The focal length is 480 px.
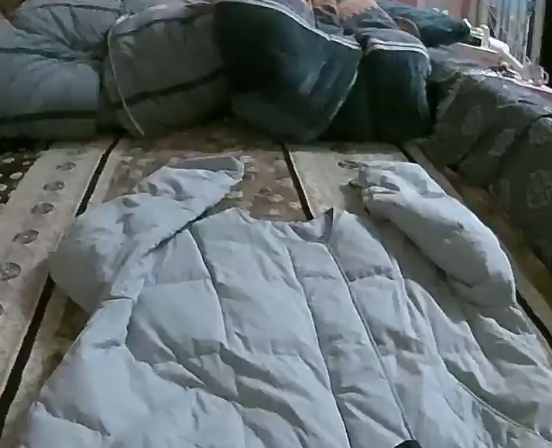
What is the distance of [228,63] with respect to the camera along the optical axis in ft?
4.00

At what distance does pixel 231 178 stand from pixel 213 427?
0.55 metres

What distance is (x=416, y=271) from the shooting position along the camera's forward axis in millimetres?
647

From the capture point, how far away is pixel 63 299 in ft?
2.07

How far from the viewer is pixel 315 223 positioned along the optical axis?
754 millimetres

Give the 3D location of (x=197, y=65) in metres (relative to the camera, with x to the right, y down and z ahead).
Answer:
(-0.190, -0.427, 1.229)

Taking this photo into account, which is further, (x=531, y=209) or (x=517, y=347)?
(x=531, y=209)

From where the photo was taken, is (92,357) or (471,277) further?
(471,277)

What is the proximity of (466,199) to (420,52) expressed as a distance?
0.51 meters

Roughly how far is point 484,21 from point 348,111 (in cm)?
148.6

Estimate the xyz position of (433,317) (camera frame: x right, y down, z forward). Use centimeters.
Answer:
(19.5, 10.5, 56.1)

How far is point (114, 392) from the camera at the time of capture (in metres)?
0.40

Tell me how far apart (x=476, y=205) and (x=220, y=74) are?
720mm

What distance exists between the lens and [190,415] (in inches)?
16.07

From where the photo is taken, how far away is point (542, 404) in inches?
16.97

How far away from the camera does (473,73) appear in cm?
112.5

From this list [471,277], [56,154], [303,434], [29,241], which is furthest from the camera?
[56,154]
